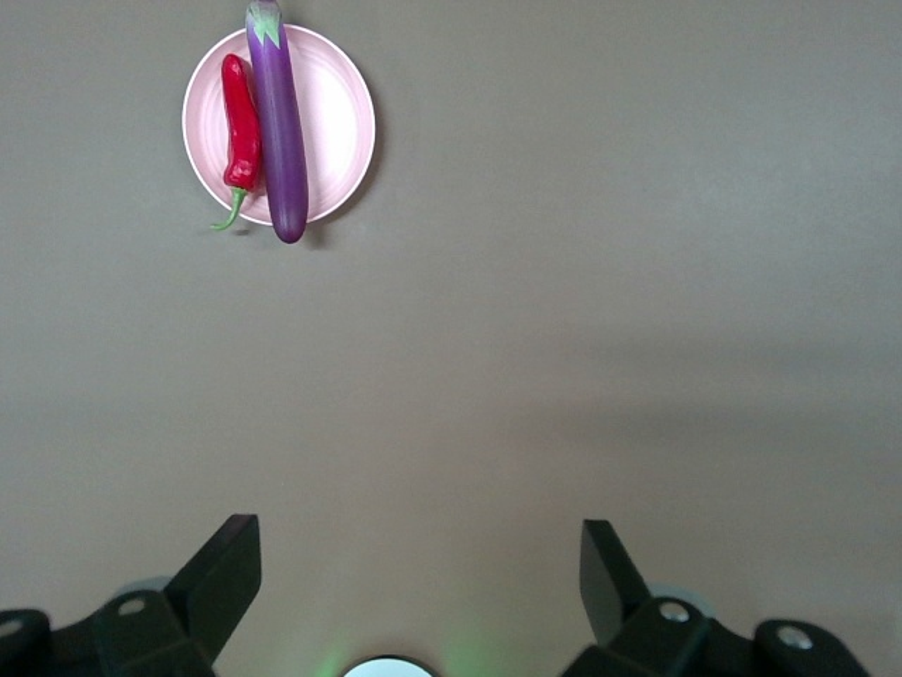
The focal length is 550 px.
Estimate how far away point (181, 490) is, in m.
0.64
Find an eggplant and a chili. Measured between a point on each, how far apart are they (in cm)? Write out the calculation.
Eggplant: at (271, 59), depth ≈ 51.1 cm
Chili: at (245, 154), depth ≈ 54.3 cm
Offset in the image plane ≈ 8.6 cm
Depth offset = 54.3 - 51.1 = 3.2 cm
Total distance = √(offset in the image plane² + depth offset²) = √(8.6² + 3.2²) = 9.2 cm
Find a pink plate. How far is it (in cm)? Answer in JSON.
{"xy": [333, 95], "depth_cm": 56.6}
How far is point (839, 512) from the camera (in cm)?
64.1
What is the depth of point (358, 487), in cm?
64.1
